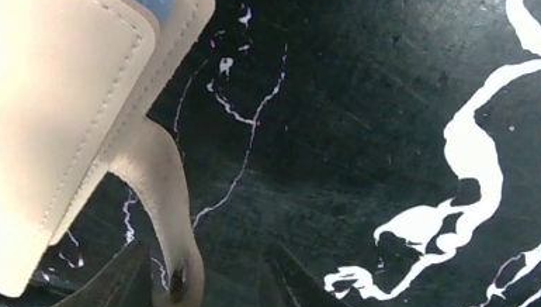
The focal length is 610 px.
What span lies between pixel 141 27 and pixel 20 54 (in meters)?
0.028

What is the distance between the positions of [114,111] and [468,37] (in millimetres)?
77

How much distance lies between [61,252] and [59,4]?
110 mm

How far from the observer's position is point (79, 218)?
0.185 meters

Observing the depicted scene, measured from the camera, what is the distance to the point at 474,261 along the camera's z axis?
0.582 ft

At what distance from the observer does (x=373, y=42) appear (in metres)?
0.140

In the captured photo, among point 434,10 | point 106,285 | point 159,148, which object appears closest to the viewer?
point 106,285

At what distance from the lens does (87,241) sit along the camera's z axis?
19.2 cm

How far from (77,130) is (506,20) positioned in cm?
9.3

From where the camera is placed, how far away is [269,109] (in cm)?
15.4

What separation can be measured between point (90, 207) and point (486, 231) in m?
0.114

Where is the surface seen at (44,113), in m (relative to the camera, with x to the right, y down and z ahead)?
(-0.047, -0.008, 0.123)

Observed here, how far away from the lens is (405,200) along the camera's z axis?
0.167 metres

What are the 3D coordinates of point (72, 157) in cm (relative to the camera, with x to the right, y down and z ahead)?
(-4.3, 0.1, 12.9)

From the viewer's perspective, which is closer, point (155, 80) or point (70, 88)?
point (70, 88)

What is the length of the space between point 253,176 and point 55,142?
0.058 meters

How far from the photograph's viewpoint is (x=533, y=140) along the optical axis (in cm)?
15.1

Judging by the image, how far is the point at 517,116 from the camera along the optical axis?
148 millimetres

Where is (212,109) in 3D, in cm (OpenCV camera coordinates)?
(-1.5, -1.1, 15.5)

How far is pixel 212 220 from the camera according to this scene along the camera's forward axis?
0.179 metres

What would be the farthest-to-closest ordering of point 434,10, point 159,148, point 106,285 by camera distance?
point 159,148, point 434,10, point 106,285

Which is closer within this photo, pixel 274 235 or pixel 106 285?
pixel 106 285
